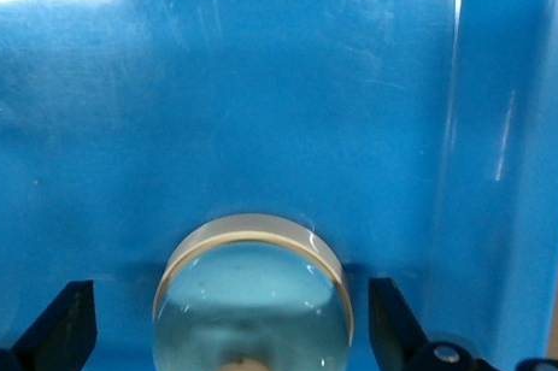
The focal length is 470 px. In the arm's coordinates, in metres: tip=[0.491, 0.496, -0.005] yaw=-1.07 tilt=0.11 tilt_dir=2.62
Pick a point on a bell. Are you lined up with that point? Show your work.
Bell: at (252, 310)
Spot straight below the gripper: (231, 287)
Gap right in the image ≈ 0.012 m
Gap up in the image ≈ 0.015 m, ignoring height (the point only appears below the landing spot because of the viewpoint)
Image right, in the arm's axes = (cos(yaw), sin(yaw)) = (cos(-1.07), sin(-1.07)) = (0.480, -0.877)
Image up, in the arm's axes = (-sin(yaw), cos(yaw)) = (0.877, 0.480)
Move = gap right × image right + gap up × image up = 0.012 × (0.480, -0.877) + 0.015 × (0.877, 0.480) = (0.019, -0.003) m
Target = tip + move = (0.491, 0.496) + (0.019, -0.003) = (0.510, 0.493) m
Distance to move = √(0.019² + (-0.003)²) = 0.019 m
Lined up (within 0.02 m)? 0.019 < 0.02, so yes
